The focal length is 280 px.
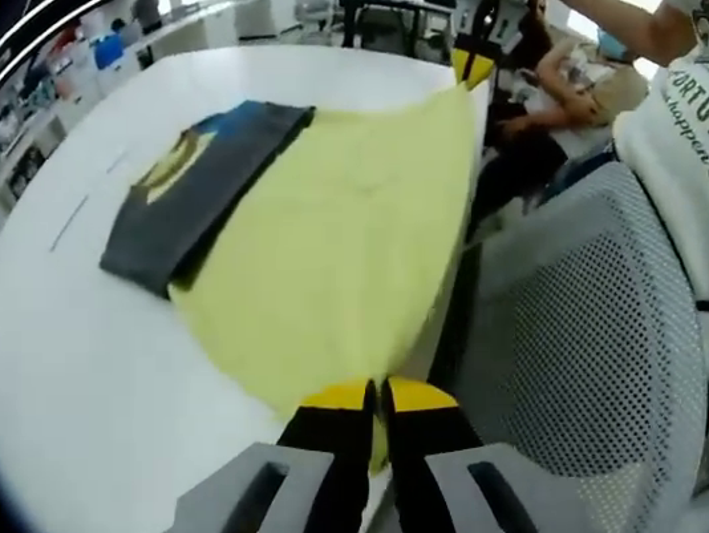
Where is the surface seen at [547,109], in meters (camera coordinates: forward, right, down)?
(0.699, 0.663, -0.548)

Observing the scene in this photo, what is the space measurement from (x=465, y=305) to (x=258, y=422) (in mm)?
197

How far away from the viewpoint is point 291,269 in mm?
218

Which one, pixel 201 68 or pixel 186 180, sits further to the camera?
pixel 201 68

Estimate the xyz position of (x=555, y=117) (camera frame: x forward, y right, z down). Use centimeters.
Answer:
(66.6, 66.2, -49.8)

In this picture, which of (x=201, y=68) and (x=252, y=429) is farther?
(x=201, y=68)

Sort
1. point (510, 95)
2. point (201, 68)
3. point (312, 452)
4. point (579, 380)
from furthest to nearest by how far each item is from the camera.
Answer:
point (510, 95) > point (201, 68) > point (579, 380) > point (312, 452)

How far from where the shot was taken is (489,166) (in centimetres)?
90.1

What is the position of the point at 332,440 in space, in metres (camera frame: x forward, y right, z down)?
(0.070, -0.007, 0.050)

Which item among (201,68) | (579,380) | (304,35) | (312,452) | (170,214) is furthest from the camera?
(304,35)

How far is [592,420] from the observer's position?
3.67 inches

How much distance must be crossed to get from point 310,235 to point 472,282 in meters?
0.150

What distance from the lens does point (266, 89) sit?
1.385 feet

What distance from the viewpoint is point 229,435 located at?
172 millimetres

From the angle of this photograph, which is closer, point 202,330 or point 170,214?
point 202,330

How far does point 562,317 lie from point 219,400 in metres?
0.255

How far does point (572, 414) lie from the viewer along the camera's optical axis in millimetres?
108

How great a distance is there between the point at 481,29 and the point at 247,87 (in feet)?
1.388

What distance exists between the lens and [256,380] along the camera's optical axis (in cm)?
18.2

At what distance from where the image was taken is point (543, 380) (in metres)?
0.140

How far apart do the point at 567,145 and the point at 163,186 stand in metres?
1.060

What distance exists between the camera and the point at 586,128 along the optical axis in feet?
1.944

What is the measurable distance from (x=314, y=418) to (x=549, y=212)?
0.206m
